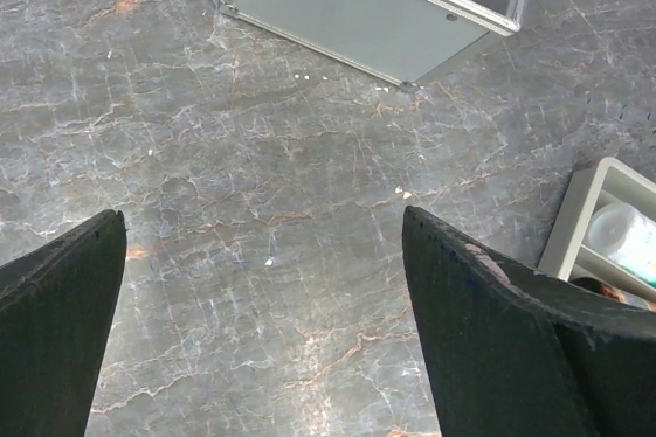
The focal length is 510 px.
Side offset from my fingertips to the small bottle at 655,255?

Right by 11 inches.

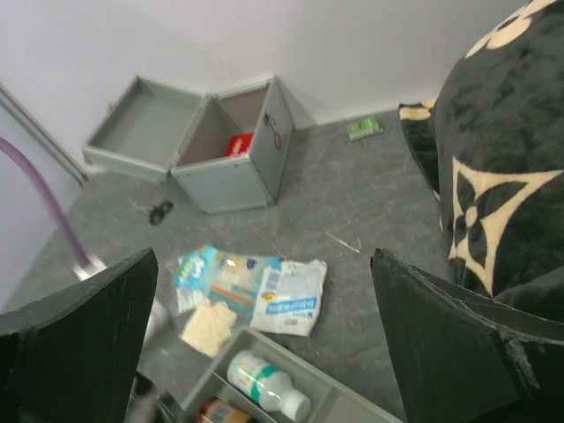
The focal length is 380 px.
Side offset from my fingertips to the shallow grey divided plastic tray at 339,405?

Right by 3 inches.

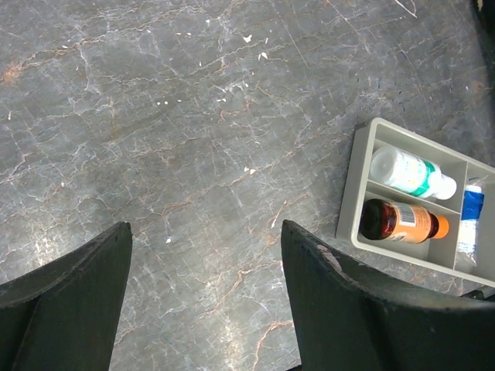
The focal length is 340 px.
Side offset from my fingertips to the green label?

Right by 9 inches.

